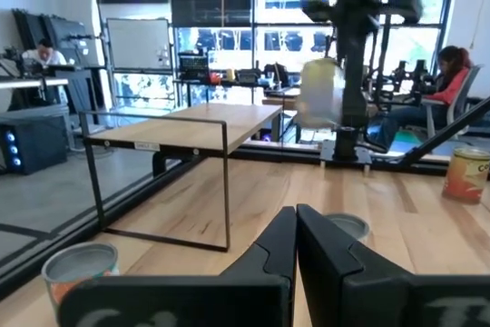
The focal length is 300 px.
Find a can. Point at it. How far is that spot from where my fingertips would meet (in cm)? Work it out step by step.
Where the fingertips would meet: at (294, 218), depth ~ 11.0 cm
Can: at (466, 175), depth ~ 57.2 cm
Ahead = object depth - fingertip depth = 57.2 - 11.0 = 46.2 cm
Right of the fingertips ~ 38.2 cm
Down from the fingertips ~ -0.2 cm
Straight-line distance = sqrt(ahead**2 + right**2 + down**2) = sqrt(46.2**2 + 38.2**2 + (-0.2)**2) = 59.9 cm
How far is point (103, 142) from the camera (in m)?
0.397
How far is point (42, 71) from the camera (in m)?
3.351
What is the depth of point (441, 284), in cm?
3.5
